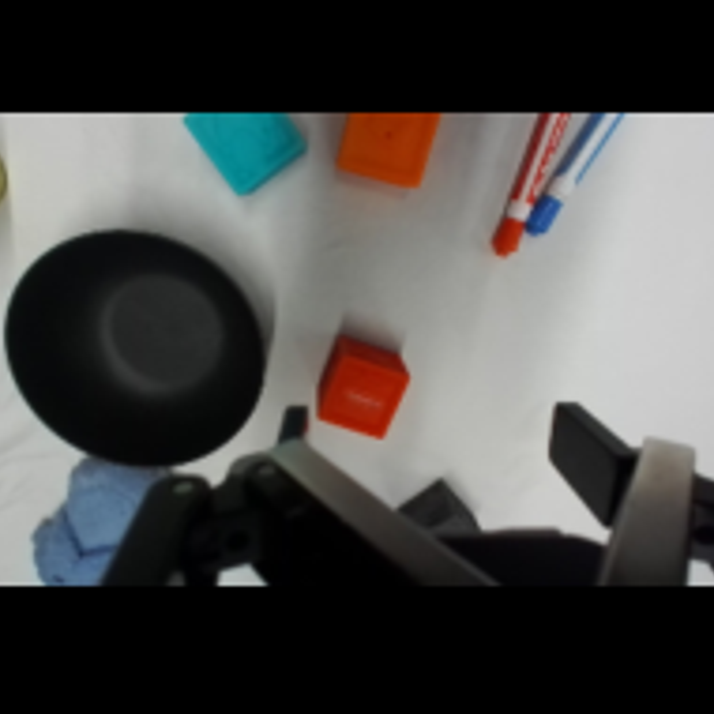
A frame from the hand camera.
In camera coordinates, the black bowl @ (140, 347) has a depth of 36.8 centimeters.
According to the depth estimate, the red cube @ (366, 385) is 34.7 centimeters from the camera.
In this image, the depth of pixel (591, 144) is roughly 33.8 centimeters.
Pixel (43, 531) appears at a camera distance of 38.9 centimeters.
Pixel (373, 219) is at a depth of 35.5 centimeters.
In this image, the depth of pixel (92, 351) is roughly 35.7 centimeters.
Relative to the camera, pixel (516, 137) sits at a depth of 34.6 centimeters.
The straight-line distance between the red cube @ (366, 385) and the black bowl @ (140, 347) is 18.9 centimeters.
